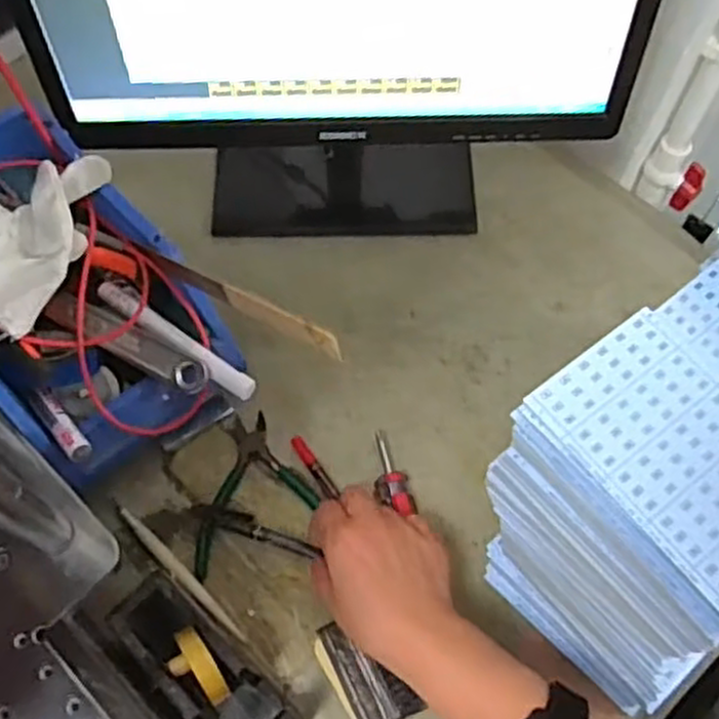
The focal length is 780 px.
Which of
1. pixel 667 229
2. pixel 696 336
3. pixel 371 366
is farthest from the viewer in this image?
pixel 667 229

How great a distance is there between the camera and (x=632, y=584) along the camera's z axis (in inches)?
14.91

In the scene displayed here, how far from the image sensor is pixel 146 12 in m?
0.54

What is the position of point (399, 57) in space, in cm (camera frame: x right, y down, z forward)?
(2.9, -22.1, 57.3)

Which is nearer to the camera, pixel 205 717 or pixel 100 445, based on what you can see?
pixel 205 717

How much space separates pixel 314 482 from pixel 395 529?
0.10 metres

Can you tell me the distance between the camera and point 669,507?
347 millimetres

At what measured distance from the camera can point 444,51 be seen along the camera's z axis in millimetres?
571

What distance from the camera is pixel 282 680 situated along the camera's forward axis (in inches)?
20.93

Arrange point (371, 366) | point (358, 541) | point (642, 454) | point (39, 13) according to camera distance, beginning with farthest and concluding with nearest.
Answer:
point (371, 366), point (39, 13), point (358, 541), point (642, 454)

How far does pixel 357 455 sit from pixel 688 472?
290 millimetres

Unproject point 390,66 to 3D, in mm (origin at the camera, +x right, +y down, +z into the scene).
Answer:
(23, -217, 578)

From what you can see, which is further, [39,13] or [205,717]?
[39,13]

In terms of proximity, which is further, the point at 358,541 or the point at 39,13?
the point at 39,13

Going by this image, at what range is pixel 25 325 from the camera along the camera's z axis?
0.50m

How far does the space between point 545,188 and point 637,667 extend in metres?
0.42

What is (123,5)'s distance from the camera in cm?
53.2

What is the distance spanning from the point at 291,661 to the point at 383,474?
14.5 centimetres

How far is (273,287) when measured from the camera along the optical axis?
650 mm

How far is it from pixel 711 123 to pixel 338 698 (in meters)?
0.87

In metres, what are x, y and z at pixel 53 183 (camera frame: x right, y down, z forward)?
(-0.208, -0.120, 0.534)

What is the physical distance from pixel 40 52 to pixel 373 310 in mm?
313

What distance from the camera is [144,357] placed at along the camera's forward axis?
1.789ft
